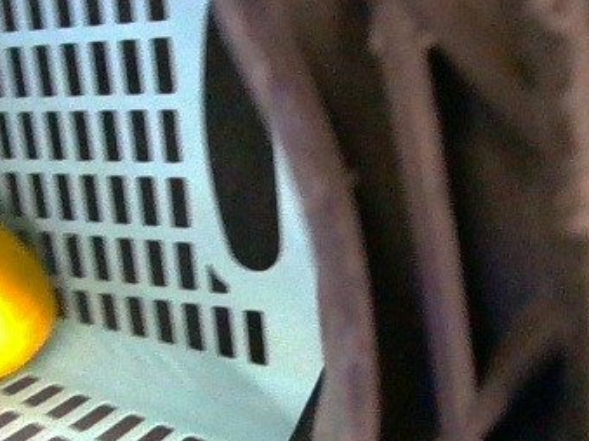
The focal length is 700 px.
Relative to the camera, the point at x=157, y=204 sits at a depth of 28.4 centimetres.
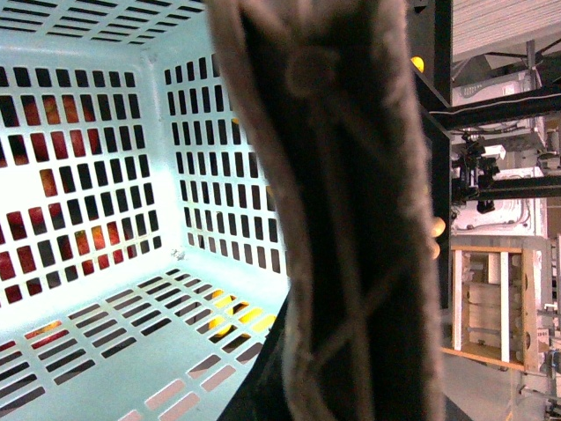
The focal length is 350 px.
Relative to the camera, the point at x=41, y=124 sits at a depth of 25.3 centimetres.
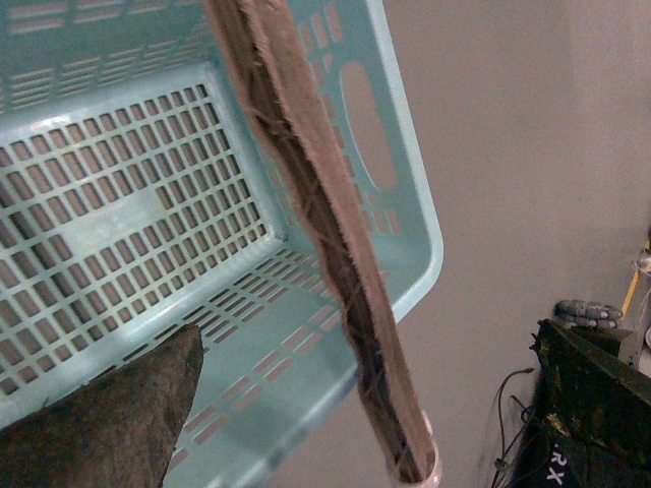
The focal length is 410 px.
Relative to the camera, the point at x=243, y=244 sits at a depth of 45.0 centimetres.
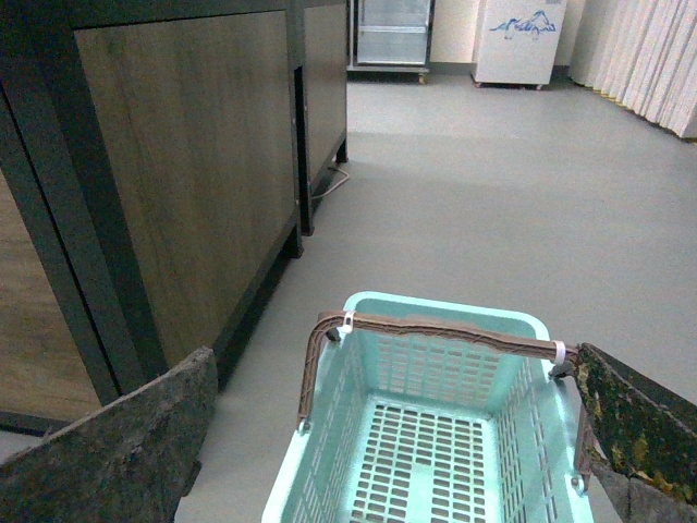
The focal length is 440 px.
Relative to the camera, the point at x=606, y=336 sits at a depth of 89.2 centimetres.
